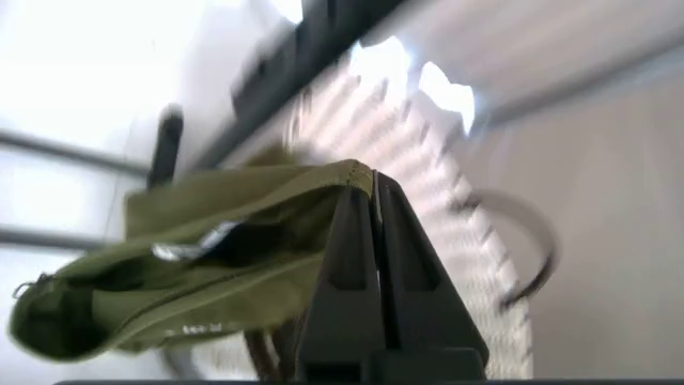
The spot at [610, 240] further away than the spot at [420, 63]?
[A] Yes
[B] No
B
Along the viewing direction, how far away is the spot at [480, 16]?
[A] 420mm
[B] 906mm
B
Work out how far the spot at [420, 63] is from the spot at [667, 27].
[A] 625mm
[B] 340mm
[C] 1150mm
A
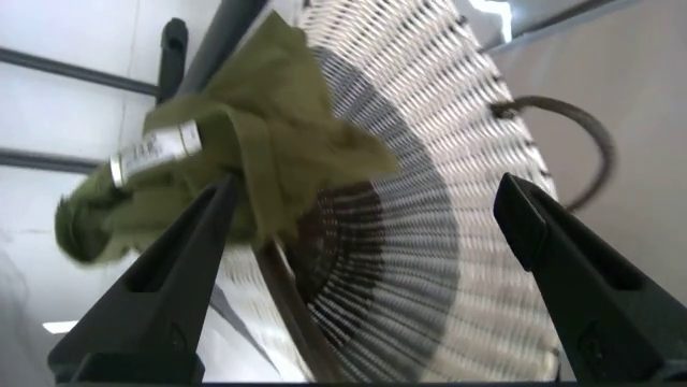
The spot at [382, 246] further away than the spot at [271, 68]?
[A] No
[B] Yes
B
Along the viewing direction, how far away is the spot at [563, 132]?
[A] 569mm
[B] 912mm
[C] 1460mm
B
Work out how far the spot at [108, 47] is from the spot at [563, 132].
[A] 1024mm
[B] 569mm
A
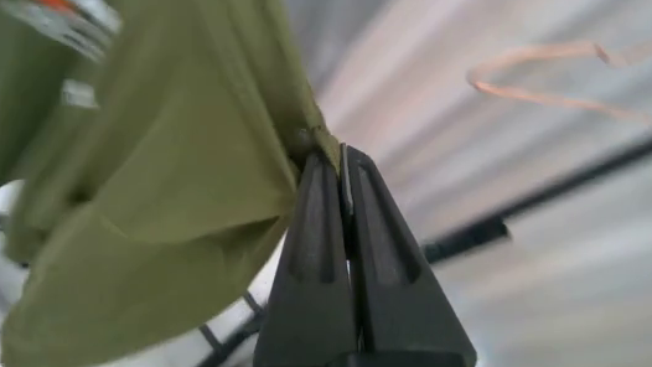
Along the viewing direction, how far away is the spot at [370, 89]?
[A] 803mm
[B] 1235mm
B
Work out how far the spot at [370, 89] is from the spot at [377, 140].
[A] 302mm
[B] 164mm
B
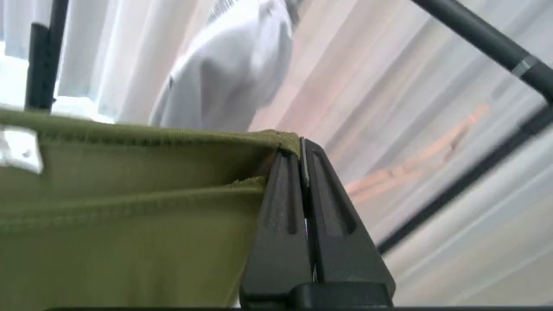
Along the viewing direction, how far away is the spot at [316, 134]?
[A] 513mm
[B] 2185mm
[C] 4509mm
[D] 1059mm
D
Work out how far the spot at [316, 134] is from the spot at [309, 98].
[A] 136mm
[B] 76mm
A
